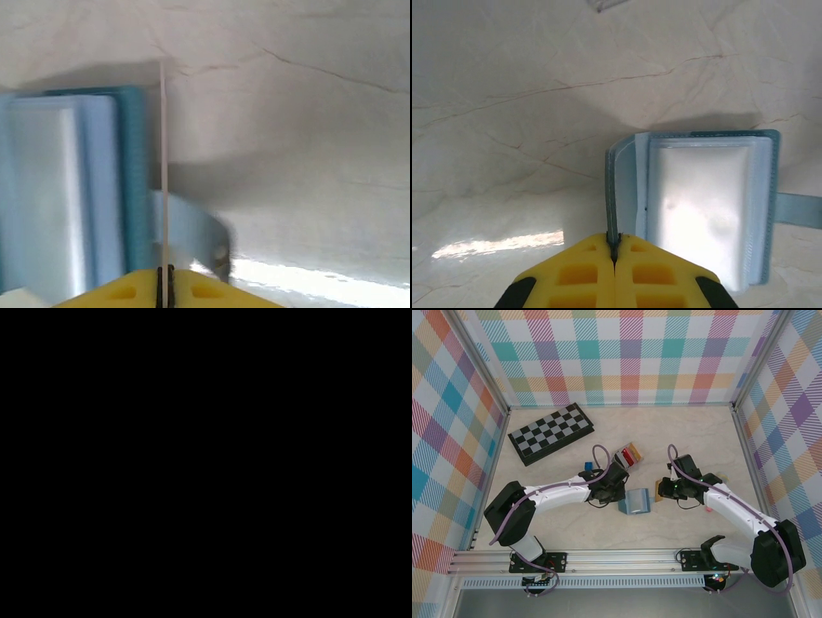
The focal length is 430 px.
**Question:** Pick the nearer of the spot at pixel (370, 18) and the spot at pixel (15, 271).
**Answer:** spot at pixel (370, 18)

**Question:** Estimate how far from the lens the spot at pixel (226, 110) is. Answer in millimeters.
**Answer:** 169

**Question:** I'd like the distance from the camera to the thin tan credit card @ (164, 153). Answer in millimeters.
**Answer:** 181

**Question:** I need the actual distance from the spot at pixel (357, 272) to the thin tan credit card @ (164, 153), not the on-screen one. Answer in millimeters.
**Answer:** 87

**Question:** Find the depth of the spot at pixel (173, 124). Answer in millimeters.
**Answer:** 178

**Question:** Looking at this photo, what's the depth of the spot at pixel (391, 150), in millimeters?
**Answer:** 152

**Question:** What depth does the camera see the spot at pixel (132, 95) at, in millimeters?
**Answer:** 159

